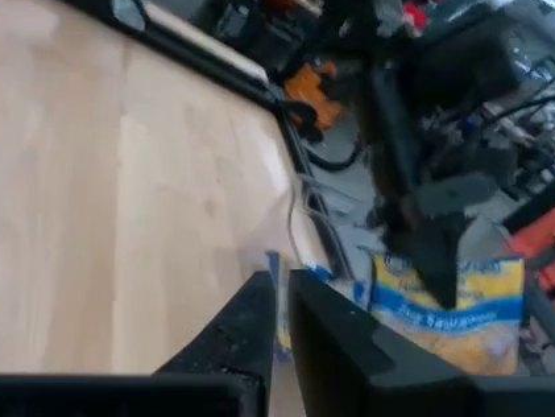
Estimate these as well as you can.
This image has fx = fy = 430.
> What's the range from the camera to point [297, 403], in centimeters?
About 37.5 cm.
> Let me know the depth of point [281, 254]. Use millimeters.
About 464 mm.
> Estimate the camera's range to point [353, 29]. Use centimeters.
About 35.9 cm.
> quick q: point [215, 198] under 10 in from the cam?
No.
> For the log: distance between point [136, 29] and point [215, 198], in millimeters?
About 312 mm.
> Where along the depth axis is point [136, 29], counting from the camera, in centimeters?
About 61.9 cm.
